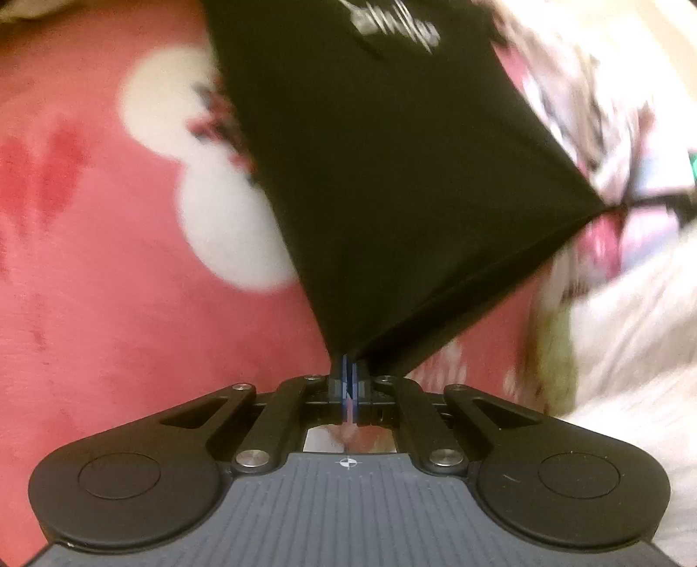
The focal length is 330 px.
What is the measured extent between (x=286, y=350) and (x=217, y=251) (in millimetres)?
70

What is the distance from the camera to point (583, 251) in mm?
412

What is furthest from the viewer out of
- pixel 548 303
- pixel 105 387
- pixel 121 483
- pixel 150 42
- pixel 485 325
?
pixel 548 303

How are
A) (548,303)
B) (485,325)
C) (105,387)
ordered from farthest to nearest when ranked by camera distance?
(548,303)
(485,325)
(105,387)

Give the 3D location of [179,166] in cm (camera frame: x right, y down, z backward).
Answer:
(-10.5, -7.1, -16.6)

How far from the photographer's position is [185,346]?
0.523 feet

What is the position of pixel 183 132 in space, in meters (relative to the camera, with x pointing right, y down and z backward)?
(-0.107, -0.095, -0.168)

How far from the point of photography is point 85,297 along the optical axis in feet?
0.44

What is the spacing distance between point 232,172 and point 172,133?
0.05 meters

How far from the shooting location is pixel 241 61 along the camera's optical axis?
0.607 feet

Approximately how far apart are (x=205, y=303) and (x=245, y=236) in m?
0.05

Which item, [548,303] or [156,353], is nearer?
[156,353]

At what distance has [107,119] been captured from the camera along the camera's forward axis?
0.14m

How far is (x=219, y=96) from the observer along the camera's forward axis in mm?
182

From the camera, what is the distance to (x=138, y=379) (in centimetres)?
14.3

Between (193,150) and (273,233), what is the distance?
0.07m

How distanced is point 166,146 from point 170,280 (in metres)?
0.08

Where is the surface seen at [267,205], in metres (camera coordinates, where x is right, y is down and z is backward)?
(-0.053, -0.048, -0.190)

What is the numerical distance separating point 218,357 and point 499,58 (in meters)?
0.60

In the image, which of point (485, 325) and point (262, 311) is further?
point (485, 325)

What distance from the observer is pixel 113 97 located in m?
0.14

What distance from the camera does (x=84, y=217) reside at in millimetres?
135

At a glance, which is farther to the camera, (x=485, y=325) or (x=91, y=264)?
(x=485, y=325)
